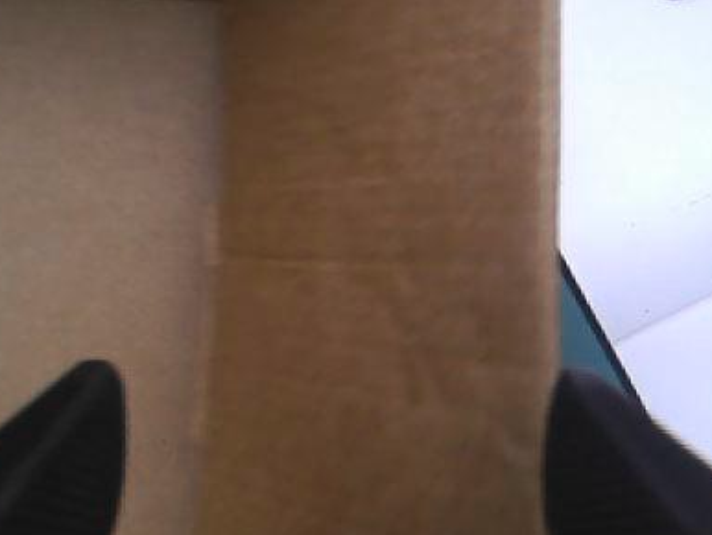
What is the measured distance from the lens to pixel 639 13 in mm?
371

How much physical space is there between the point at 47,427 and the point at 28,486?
0.010m

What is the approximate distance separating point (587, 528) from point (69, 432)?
0.195 feet

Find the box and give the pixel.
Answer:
(384,157)

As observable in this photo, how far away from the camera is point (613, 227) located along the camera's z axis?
1.187 ft

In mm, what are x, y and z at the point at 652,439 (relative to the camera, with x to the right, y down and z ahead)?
(32, 18, 101)

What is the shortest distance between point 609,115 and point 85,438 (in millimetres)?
304

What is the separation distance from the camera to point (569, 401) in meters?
0.114

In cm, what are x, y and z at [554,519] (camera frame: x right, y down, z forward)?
(2.5, 3.2, 12.1)

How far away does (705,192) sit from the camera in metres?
0.363

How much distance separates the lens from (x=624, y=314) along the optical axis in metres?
0.357

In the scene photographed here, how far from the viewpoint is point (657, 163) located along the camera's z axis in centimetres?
36.5

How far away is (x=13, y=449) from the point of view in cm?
9.4

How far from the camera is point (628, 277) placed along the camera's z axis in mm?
359
